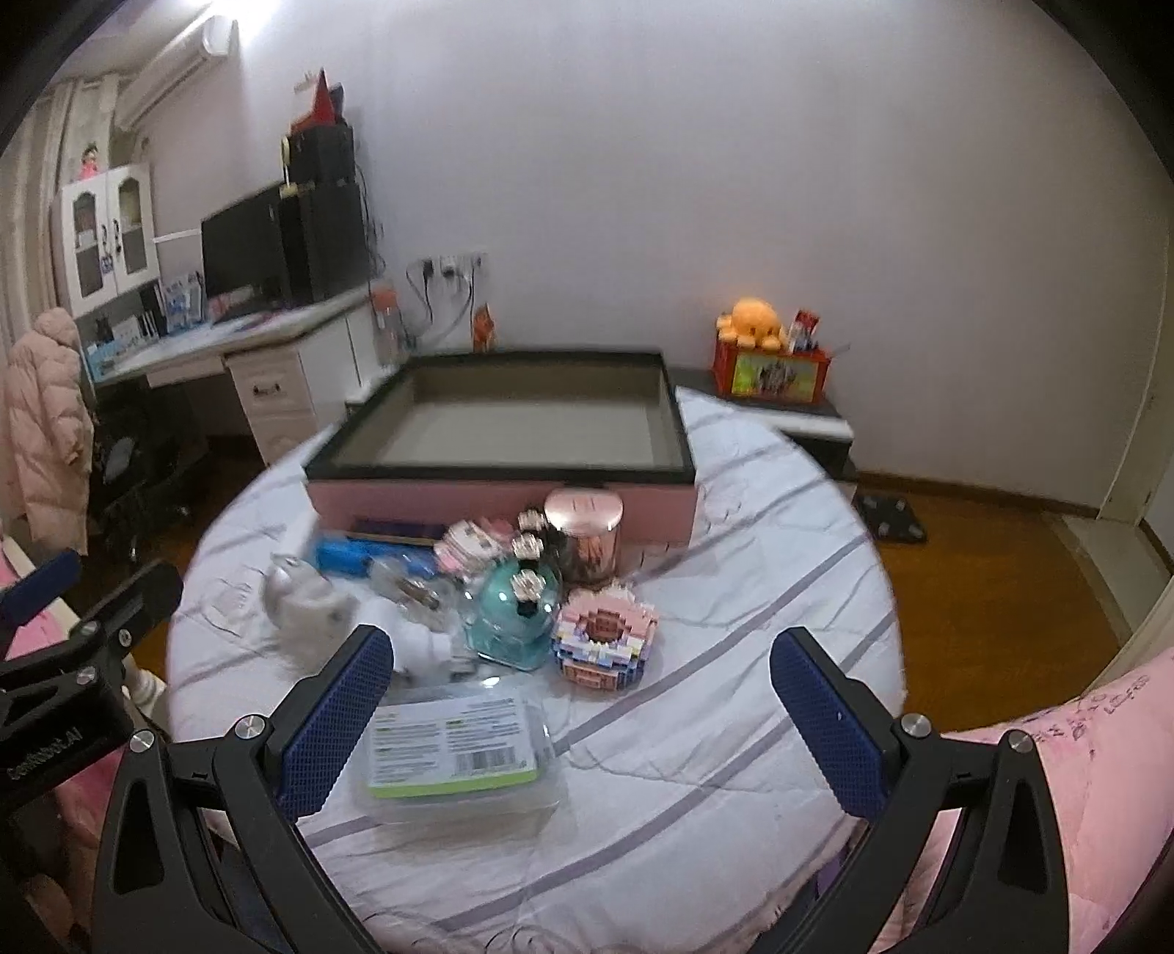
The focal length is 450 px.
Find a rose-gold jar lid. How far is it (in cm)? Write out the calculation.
Position in the image: (577, 511)
Opposite edges: (545, 512), (622, 512)
Span in the image = 622 − 545 = 77 px
Actual span ≈ 4.4 cm
Distance from the camera = focal length × actual span ÷ span in the image = 450 × 4.4 ÷ 77 = 25.7 cm
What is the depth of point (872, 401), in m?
1.370
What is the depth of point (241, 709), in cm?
18.9
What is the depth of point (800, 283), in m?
1.191
